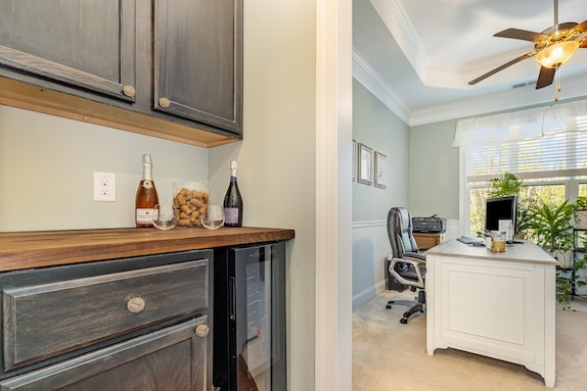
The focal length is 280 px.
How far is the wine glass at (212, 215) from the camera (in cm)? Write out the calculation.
Edges: (212, 204), (212, 230)
Physical span ≈ 11.0 cm
Span in the image = 230 − 204 = 26 px
Depth = focal length × physical span ÷ span in the image = 280 × 11.0 ÷ 26 = 118.5 cm
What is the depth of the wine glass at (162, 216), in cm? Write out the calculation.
Edges: (151, 220), (177, 219)
Physical span ≈ 10.9 cm
Span in the image = √((177 − 151)² + (220 − 219)²) = 26 px
Depth = focal length × physical span ÷ span in the image = 280 × 10.9 ÷ 26 = 117.4 cm
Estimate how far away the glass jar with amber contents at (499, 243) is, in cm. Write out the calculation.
Edges: (498, 230), (498, 252)
Physical span ≈ 16.7 cm
Span in the image = 252 − 230 = 22 px
Depth = focal length × physical span ÷ span in the image = 280 × 16.7 ÷ 22 = 212.5 cm
